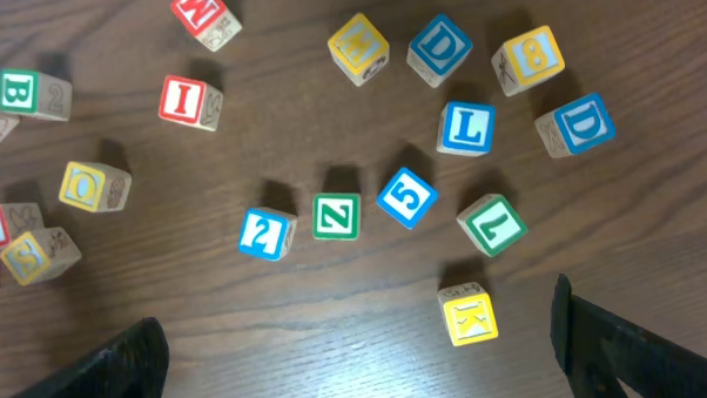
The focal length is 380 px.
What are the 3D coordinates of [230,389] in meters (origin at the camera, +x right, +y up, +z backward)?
(-0.096, -0.148, -0.293)

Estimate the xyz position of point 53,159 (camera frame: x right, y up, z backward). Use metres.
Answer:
(-0.239, 0.032, -0.298)

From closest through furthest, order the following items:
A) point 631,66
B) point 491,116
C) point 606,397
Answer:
point 606,397, point 491,116, point 631,66

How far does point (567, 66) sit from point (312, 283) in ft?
0.795

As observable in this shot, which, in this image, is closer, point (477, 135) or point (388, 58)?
point (477, 135)

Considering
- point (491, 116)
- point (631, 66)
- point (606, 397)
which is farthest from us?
point (631, 66)

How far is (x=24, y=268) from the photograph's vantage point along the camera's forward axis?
10.62 inches

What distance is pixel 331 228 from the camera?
0.254 m

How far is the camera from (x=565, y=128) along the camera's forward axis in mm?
242

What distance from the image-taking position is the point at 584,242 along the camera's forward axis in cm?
27.3

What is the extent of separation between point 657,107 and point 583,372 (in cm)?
26.6

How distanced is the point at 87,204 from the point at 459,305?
0.267 m

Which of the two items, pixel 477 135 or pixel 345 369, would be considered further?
pixel 345 369

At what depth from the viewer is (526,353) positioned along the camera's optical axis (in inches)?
10.93

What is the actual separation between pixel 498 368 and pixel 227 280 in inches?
8.39

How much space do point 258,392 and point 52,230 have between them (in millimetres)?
203

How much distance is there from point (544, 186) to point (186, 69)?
0.280m

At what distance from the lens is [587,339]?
0.268 ft

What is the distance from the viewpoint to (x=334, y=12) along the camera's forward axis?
0.282 meters

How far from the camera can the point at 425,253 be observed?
0.281 m

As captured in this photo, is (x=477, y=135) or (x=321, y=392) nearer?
(x=477, y=135)

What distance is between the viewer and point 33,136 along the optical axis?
29.9 cm

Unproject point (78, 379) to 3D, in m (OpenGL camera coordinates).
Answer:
(-0.049, -0.032, -0.066)
